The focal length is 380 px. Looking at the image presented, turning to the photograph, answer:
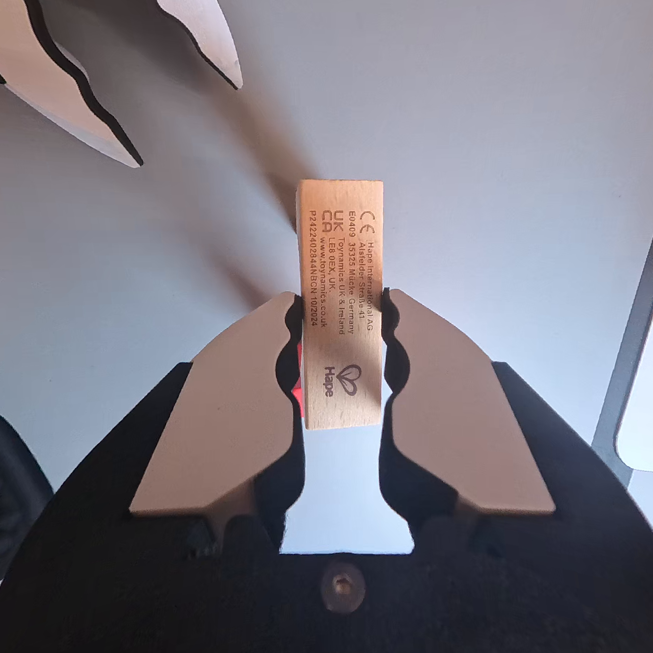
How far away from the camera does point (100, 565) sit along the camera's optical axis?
58 millimetres

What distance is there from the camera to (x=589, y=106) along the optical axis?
0.260m

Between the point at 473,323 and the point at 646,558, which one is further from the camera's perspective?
the point at 473,323

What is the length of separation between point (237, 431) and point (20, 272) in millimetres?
243

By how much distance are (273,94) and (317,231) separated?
0.521 ft

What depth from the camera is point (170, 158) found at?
9.43 inches

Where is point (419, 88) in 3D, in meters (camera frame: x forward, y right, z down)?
(0.247, 0.062, -0.158)

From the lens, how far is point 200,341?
261 mm

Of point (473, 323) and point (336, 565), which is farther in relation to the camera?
point (473, 323)

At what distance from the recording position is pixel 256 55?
0.234 meters

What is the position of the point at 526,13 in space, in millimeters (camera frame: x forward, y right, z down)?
(245, 134, -209)

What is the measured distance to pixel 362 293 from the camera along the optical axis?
13.7 centimetres

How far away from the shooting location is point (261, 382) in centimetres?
8.9

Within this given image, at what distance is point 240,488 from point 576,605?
0.169ft

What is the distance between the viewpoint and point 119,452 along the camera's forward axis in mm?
74

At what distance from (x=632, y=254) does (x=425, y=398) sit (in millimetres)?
302

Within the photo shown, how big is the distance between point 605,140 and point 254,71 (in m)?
0.250

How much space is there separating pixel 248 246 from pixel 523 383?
8.05 inches

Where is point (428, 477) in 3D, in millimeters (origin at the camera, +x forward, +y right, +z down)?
(67, 18, 27)

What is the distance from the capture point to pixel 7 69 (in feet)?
0.525
